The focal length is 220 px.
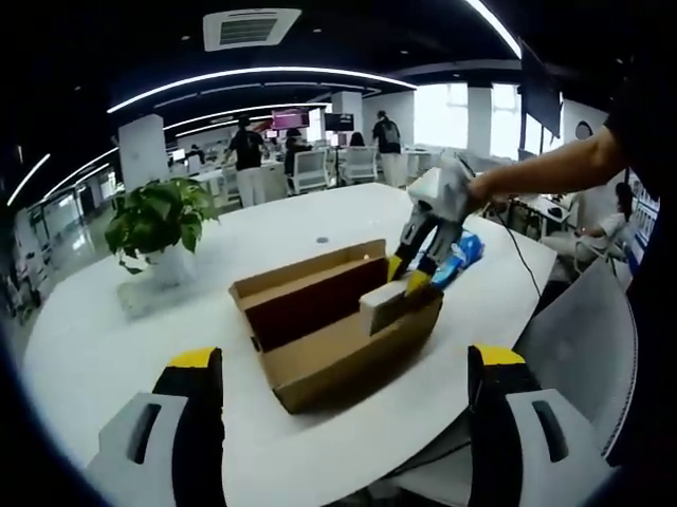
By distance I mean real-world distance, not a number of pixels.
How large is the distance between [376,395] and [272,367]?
0.171 metres

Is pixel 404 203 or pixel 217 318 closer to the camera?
pixel 217 318

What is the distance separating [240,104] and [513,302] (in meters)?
7.155

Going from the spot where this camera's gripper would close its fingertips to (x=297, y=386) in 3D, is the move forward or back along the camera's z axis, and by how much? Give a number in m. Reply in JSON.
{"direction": "forward", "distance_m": 0.099}

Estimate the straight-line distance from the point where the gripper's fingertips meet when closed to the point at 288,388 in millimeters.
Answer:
154

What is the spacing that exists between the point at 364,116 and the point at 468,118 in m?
3.744

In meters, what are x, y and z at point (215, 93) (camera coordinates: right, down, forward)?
(-3.139, -3.788, 3.647)

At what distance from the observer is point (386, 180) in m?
4.023

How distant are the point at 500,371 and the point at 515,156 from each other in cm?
530.9

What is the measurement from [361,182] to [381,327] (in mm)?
3537

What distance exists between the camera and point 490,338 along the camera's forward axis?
34.3cm

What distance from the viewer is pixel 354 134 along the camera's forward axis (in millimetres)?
3285

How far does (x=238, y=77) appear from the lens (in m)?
3.324

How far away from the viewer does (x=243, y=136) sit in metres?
2.313

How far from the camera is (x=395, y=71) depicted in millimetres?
4017

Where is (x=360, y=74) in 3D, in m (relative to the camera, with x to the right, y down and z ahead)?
(0.299, -3.975, 3.857)

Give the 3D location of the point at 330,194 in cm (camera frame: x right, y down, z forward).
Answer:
(-8.9, -31.5, 120.8)

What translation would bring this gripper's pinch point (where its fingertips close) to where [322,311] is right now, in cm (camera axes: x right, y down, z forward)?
(-4.3, 5.8, 27.9)

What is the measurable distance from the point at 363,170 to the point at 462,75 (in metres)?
3.573

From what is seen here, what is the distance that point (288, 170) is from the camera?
2.752 meters

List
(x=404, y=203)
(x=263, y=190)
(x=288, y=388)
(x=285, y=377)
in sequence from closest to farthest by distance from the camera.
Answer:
(x=288, y=388) → (x=285, y=377) → (x=404, y=203) → (x=263, y=190)

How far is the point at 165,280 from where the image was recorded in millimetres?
485

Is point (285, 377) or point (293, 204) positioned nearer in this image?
point (285, 377)

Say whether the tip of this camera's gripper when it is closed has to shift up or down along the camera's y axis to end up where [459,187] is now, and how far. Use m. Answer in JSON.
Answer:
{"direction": "up", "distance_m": 0.129}

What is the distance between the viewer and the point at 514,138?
10.861ft

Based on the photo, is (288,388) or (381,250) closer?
(288,388)

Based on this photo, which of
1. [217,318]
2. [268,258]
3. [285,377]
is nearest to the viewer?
[285,377]
